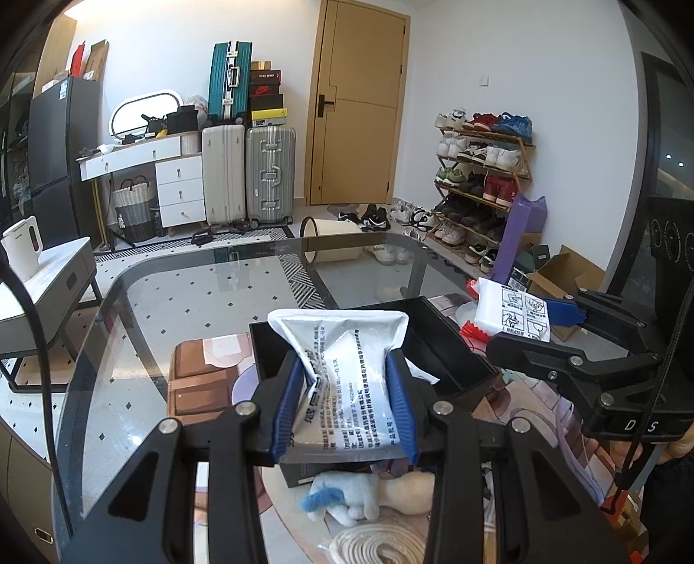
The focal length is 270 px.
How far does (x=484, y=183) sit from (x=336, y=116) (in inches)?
55.52

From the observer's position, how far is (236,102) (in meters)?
1.330

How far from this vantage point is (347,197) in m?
2.495

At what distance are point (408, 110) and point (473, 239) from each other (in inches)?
57.32

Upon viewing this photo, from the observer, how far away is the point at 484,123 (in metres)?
1.220

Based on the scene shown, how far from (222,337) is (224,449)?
258mm

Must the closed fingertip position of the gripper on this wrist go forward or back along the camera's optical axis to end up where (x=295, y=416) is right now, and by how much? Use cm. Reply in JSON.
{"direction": "back", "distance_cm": 3.4}

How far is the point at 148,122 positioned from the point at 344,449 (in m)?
2.190

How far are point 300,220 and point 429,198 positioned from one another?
1.128 metres

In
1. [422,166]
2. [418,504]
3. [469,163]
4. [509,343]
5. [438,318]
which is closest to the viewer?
[509,343]

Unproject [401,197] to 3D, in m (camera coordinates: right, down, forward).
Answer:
(0.556, -0.903, 2.506)

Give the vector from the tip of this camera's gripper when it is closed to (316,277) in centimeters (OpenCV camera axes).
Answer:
(-5.0, -5.4, 32.0)

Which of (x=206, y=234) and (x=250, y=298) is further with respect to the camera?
(x=206, y=234)

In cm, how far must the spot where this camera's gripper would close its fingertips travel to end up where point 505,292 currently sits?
10.2

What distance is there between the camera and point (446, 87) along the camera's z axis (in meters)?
1.605

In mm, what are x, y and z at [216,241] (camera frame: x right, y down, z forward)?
(-852, -313, 1594)

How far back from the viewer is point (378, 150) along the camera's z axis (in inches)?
91.59

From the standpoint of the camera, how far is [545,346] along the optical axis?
0.320ft

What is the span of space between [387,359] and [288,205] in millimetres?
1875

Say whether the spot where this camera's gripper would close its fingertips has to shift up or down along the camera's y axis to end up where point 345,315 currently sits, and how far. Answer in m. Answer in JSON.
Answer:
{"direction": "up", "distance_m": 0.022}

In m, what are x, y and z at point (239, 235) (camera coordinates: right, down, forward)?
(-0.722, -0.361, 1.687)

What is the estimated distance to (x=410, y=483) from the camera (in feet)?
0.470

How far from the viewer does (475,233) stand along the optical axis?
150.8 centimetres

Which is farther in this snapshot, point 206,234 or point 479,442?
point 206,234

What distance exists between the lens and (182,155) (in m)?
1.354

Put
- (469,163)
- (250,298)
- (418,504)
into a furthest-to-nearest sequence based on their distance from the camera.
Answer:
(469,163) > (250,298) > (418,504)

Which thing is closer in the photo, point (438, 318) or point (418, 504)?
point (418, 504)
